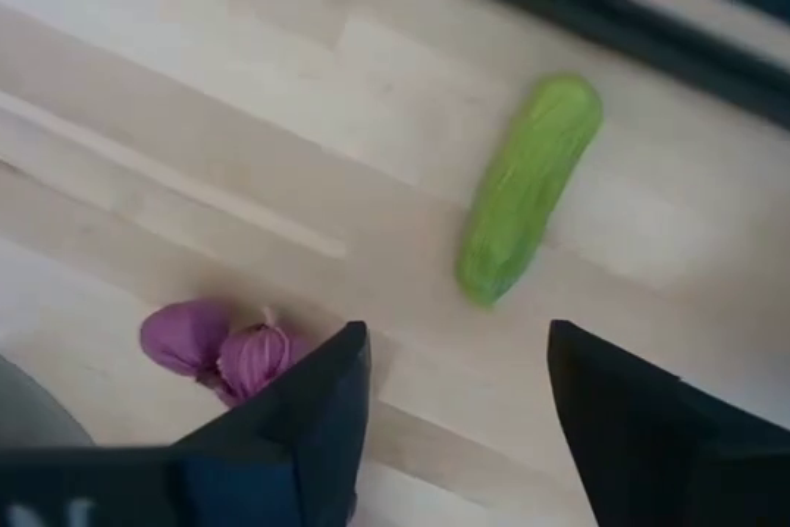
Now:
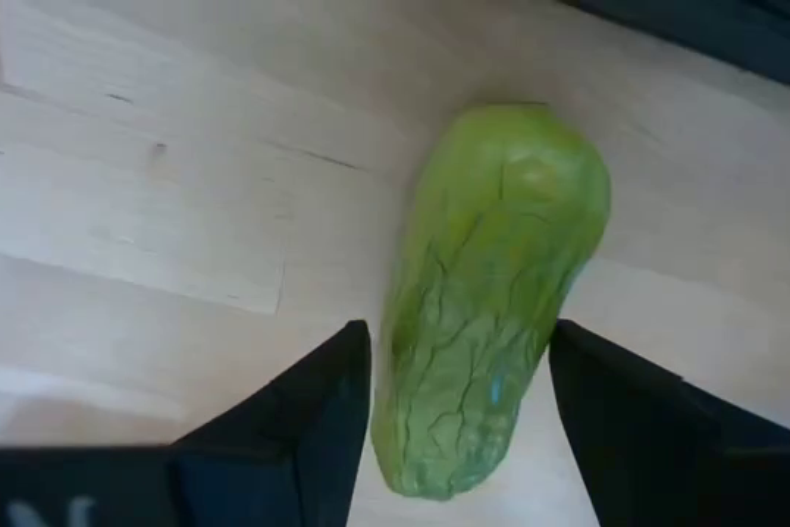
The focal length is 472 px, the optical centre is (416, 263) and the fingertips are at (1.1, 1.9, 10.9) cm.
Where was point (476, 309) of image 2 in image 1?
[530, 158]
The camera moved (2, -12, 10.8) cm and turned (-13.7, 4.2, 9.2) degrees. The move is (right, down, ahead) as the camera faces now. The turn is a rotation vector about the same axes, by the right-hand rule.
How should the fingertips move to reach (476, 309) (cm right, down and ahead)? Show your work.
In image 1: (530, 158)
Lens distortion: small
With the camera's turn undone = (530, 158) rotated by (13.7, -4.2, -9.2) degrees = (474, 17)
Parallax in y = 17 − 309 = -292 px
Pixels from centre = 17 − 263 = -246 px
Depth = (focal length × move down − pixels from centre × move ahead) / parallax = (472 × (-12) − (-246) × 10.8) / (-292) = (-5664 − (-2656.8)) / (-292) = -3007.2 / (-292) = 10.3 cm
Right of the camera = (x − centre x) × depth / focal length = (476 − 416) × 10.3 / 472 = 1.3 cm
Down from the camera = (y − centre y) × depth / focal length = (309 − 263) × 10.3 / 472 = 1.0 cm
From the fingertips = (right, down, depth) − fingertips = (1.3, 1.0, 10.3) − (1.1, 1.9, 10.9) = (0.2, -0.9, -0.6) cm
If I closed now, would that point be between the fingertips? maybe
